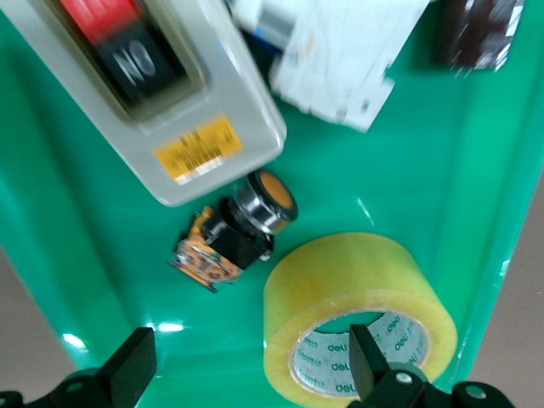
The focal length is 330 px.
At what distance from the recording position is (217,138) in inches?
4.54

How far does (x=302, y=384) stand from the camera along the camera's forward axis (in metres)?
0.201

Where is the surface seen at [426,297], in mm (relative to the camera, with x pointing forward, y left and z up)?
(169, -78, -46)

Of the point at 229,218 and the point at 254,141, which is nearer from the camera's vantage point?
the point at 254,141

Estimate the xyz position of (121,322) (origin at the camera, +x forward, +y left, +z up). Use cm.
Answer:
(22.1, 10.4, -7.8)

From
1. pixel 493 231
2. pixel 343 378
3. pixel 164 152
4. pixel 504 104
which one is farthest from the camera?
pixel 343 378

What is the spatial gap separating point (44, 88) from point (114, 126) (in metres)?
0.068

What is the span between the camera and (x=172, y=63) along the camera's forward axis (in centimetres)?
10.1

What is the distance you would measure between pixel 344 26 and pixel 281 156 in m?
0.070

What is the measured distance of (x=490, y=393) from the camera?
0.303 feet

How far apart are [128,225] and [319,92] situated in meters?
0.130

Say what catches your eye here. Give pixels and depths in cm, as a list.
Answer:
- grey switch box [144, 93]: 10.5 cm
- green tray [76, 280]: 18.7 cm

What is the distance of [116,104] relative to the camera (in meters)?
0.106

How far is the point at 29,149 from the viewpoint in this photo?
15.5 cm

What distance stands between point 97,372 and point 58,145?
0.109 metres

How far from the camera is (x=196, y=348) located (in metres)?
0.246

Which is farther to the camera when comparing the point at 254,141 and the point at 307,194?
the point at 307,194

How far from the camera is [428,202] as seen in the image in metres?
0.189
